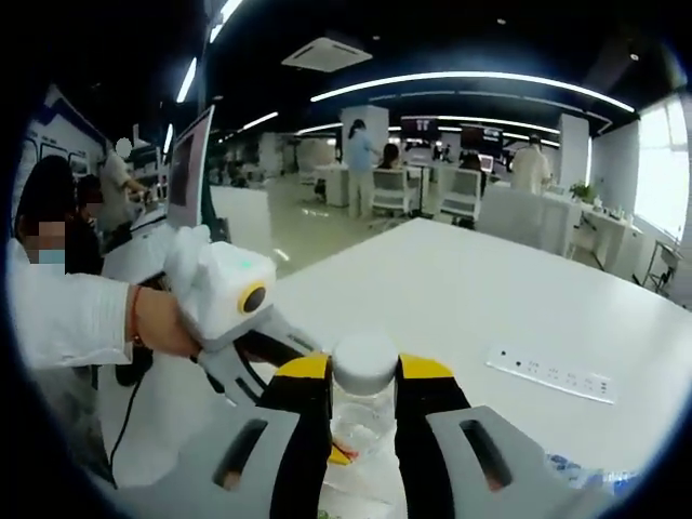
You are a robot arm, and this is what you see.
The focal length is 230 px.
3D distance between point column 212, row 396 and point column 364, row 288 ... 36.5 cm
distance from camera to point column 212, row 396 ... 22.3 cm
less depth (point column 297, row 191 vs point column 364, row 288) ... point column 364, row 288
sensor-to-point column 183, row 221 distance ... 36.8 cm
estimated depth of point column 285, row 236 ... 306.5 cm
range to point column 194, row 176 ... 32.0 cm
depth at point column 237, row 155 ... 439.9 cm
